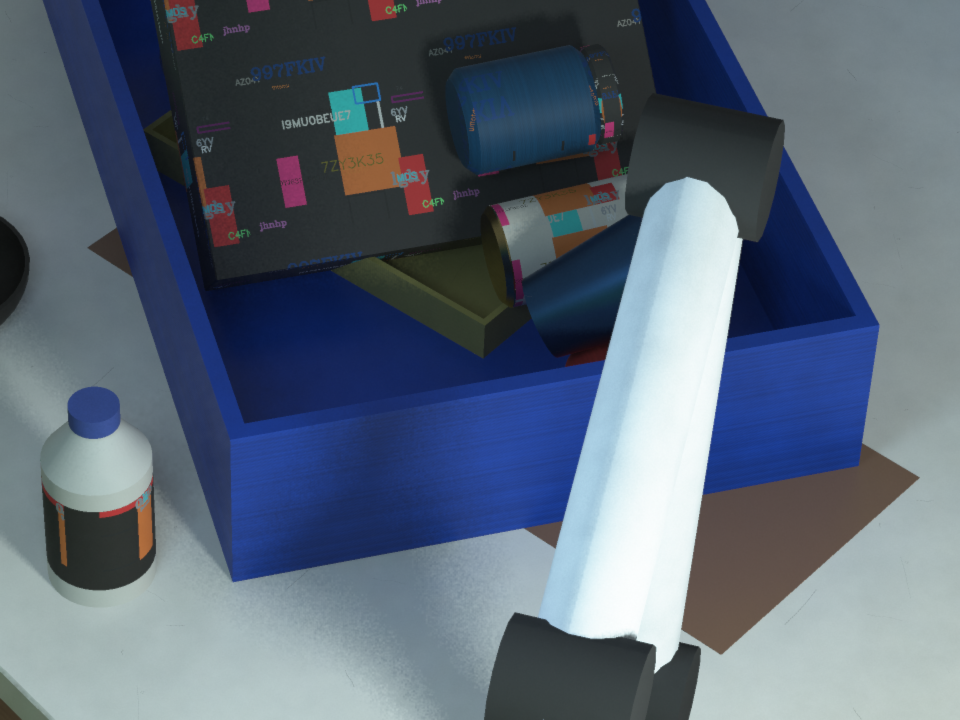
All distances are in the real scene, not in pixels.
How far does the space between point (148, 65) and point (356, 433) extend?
50.0 cm

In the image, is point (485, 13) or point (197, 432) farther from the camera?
point (485, 13)

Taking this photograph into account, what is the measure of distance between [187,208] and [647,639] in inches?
26.38

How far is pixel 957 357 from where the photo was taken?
2.346 m

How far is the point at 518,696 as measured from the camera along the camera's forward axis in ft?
5.314

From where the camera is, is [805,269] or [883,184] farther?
[883,184]

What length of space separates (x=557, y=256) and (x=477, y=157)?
82 mm

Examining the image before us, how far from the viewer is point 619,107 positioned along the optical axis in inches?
90.81

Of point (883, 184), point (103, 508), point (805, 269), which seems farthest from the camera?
point (883, 184)

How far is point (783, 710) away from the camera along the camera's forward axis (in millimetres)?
2122

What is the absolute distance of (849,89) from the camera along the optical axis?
2542 mm

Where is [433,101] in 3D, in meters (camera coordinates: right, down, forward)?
(-0.030, -0.167, 2.352)

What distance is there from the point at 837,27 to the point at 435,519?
59.0 centimetres

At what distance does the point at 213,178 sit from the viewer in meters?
2.316

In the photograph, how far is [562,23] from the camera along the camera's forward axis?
2376 mm

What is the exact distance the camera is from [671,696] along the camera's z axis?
1.870 metres

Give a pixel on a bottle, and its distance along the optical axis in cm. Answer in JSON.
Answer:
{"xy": [98, 504], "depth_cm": 210.3}

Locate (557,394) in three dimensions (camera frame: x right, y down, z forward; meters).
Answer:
(0.046, 0.020, 2.150)
